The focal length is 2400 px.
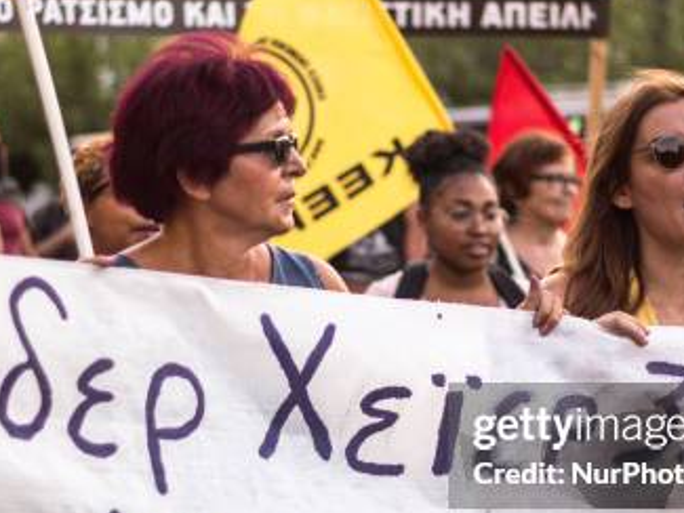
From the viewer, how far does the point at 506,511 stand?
14.2 feet

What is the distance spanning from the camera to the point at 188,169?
4648mm

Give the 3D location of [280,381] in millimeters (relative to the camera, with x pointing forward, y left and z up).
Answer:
(4262, 108, -222)

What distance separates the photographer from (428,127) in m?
7.98

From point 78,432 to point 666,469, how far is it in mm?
1143

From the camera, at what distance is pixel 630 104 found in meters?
4.96

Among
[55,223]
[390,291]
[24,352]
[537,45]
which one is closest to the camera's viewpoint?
[24,352]

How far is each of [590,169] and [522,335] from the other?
28.7 inches

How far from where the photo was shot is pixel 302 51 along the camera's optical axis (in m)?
7.88

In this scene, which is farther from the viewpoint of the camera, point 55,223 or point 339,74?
point 55,223

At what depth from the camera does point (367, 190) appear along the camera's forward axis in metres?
7.90

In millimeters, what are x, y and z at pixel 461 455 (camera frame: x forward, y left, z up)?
(4311, -215, -357)

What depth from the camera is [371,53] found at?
7.86 m

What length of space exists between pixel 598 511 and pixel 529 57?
1341 inches

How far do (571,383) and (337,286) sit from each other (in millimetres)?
588

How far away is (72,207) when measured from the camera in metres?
4.89

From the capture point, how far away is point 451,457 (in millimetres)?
4307

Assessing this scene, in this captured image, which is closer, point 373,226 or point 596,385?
point 596,385

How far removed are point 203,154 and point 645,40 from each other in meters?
29.3

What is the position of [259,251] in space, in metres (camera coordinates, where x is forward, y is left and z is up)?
(4.83, 0.17, 0.01)

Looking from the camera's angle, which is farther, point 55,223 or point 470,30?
point 55,223

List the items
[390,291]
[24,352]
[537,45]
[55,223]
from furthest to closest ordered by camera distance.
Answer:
[537,45], [55,223], [390,291], [24,352]

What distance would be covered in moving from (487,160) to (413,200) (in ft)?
1.05
